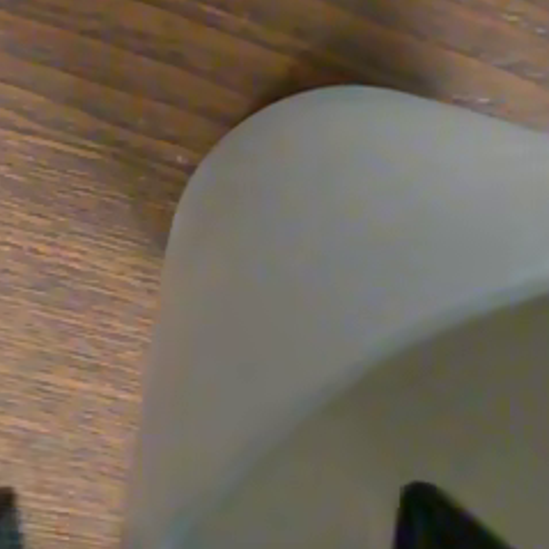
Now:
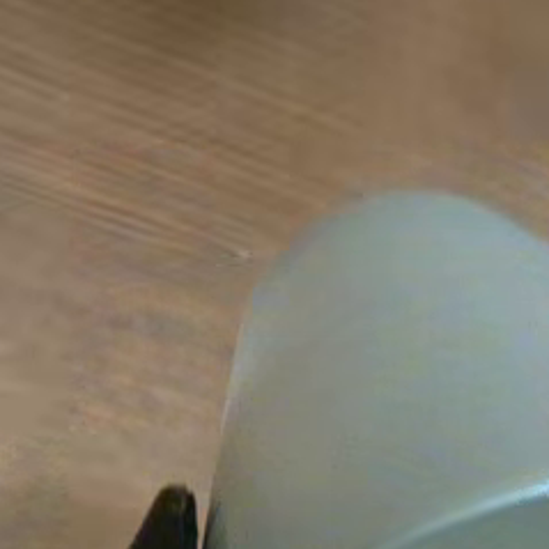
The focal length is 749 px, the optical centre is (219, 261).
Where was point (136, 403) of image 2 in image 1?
[39, 398]
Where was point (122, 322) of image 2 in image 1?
[5, 281]
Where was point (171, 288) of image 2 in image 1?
[77, 225]
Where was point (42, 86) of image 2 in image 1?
out of view
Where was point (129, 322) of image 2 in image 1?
[16, 280]
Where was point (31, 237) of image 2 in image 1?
out of view
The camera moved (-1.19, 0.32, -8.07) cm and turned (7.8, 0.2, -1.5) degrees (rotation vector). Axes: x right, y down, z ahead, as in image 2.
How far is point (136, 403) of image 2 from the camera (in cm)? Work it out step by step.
Same point in image 1: (39, 398)
Lens distortion: small
Without the rotation = (39, 398) rotated by (-7.8, -0.2, 1.5) degrees = (25, 502)
Shift in x = 25 − 136 = -111 px
Pixels from centre = 25 − 219 = -194 px
Depth = (focal length × move right − pixels from centre × move ahead) / shift = (749 × (-1.19) − (-194) × (-8.07)) / (-111) = (-891.31 − 1565.58) / (-111) = -2456.89 / (-111) = 22.1 cm
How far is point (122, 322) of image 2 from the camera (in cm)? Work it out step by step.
Same point in image 1: (5, 281)
Lens distortion: small
Without the rotation = (5, 281) rotated by (-7.8, -0.2, 1.5) degrees = (-2, 378)
Shift in x = -2 − 122 = -124 px
Pixels from centre = -2 − 219 = -221 px
Depth = (focal length × move right − pixels from centre × move ahead) / shift = (749 × (-1.19) − (-221) × (-8.07)) / (-124) = (-891.31 − 1783.47) / (-124) = -2674.78 / (-124) = 21.6 cm
